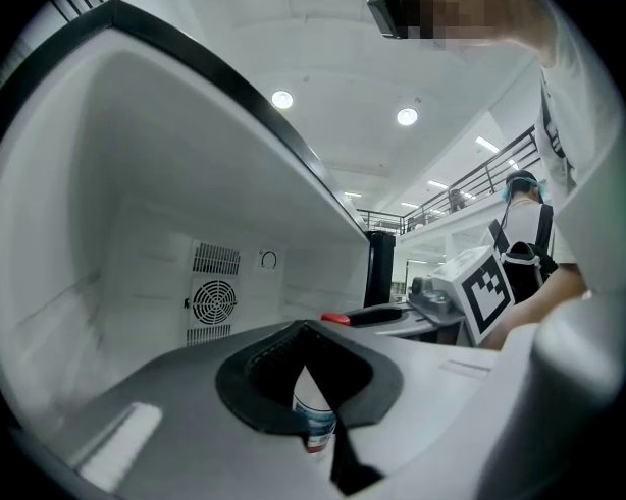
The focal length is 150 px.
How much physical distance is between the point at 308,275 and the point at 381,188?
7823 millimetres

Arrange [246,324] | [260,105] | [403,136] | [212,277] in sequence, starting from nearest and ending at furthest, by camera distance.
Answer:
1. [260,105]
2. [212,277]
3. [246,324]
4. [403,136]

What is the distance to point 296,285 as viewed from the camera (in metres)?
0.37

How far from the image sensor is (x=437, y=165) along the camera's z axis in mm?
4529

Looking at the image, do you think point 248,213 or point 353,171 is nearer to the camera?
point 248,213

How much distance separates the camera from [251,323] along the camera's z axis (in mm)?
316

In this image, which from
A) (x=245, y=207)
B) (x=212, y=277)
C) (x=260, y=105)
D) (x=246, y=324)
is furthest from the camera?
(x=246, y=324)

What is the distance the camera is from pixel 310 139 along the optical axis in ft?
15.62

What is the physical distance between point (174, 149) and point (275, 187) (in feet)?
0.26

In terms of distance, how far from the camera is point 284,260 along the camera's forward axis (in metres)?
0.40

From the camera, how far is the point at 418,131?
3.54 m

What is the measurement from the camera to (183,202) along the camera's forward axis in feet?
0.49

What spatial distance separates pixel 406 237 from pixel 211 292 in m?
6.13

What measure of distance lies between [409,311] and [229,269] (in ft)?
0.97

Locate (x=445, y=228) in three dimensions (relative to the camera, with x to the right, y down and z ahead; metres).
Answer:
(3.589, -0.547, 3.458)

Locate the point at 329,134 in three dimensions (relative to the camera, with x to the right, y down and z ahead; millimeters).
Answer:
(626, -3944, 4489)

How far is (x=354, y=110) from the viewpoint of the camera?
11.349 ft

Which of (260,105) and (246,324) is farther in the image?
(246,324)

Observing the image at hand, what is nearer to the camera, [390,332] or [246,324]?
[390,332]

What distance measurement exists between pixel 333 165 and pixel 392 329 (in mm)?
6954

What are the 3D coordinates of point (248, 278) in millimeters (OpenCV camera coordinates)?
(-137, 62, 307)

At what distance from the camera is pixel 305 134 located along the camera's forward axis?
4.60 meters

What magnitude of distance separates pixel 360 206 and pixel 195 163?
28.304 ft
